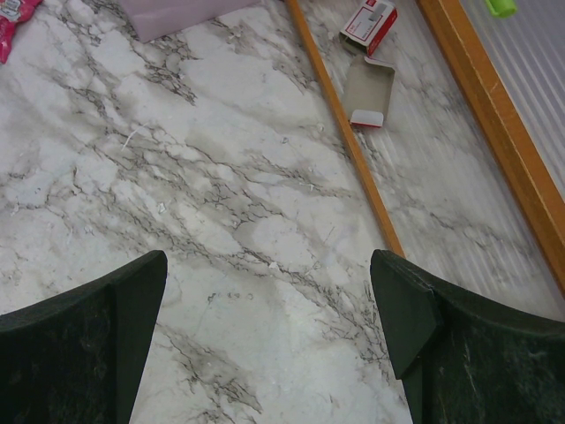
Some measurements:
(1) Hey, which is nearer the camera, the spot at column 473, row 311 or the spot at column 353, row 167? Tell me briefly.
Solution: The spot at column 473, row 311.
(2) What's the camera's distance to the spot at column 447, row 125? No need to be exact. Tell me briefly.
Solution: 41 cm from the camera.
(3) Can you estimate how far the spot at column 456, row 230 is from the spot at column 353, row 167? No need to be exact. Tell me briefly.
Solution: Somewhere around 13 cm.
(4) How far does the spot at column 148, row 214 lie from the point of view of this shot? No need to be exact. Answer in a sentence.
Solution: The depth is 33 cm.
(5) Give the depth of the spot at column 392, row 147 relative to the camera. No need to be exact. Tell me briefly.
Solution: About 39 cm from the camera.
(6) Where along the depth axis is the spot at column 91, row 80, counting from the camera? No need to be exact. Tell me briefly.
Solution: Close to 36 cm.
(7) I'd like the distance from the camera to the spot at column 456, row 230. No need to be exact. Tell me briefly.
Solution: About 38 cm.
